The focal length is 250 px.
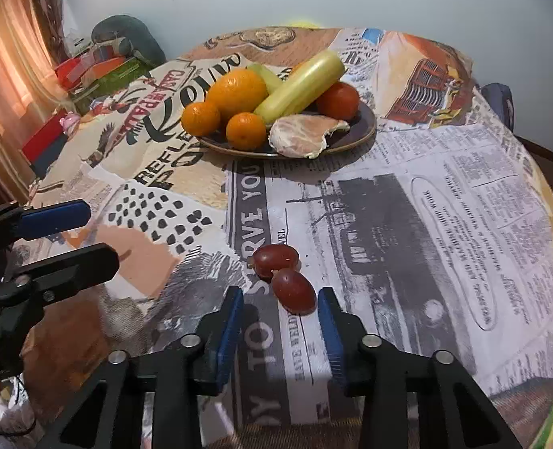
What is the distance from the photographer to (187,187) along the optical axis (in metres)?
0.210

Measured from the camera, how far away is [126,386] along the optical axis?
0.170 feet

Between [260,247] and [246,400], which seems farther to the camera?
[260,247]

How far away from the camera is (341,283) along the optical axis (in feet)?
0.463

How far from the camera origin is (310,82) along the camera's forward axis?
202mm

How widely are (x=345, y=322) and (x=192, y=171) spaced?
19.3 centimetres

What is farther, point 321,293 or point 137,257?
point 137,257

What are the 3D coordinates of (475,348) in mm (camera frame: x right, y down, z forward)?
(118, 72, 97)

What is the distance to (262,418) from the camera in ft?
0.312

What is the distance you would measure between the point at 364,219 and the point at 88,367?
0.214 meters

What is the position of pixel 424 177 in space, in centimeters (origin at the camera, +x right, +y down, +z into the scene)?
(12.6, -4.1, 18.3)

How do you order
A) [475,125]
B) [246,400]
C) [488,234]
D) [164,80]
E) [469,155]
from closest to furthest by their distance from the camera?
1. [246,400]
2. [488,234]
3. [469,155]
4. [475,125]
5. [164,80]

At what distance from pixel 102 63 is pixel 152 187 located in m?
1.462

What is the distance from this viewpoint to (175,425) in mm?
42

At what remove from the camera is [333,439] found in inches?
3.38

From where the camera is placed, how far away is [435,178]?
179mm

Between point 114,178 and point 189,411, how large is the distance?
28.8 centimetres
